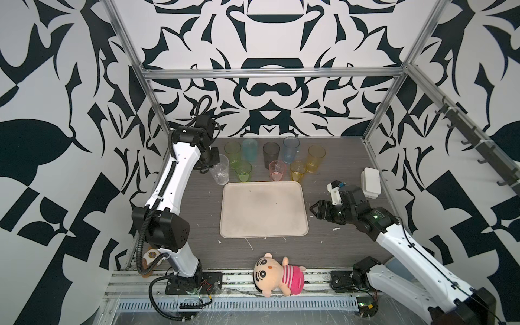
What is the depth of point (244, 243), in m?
0.854
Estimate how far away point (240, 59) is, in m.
0.927
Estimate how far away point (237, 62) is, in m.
0.940
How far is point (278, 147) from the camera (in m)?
1.017
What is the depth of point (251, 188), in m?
1.012
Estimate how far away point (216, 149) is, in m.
0.737
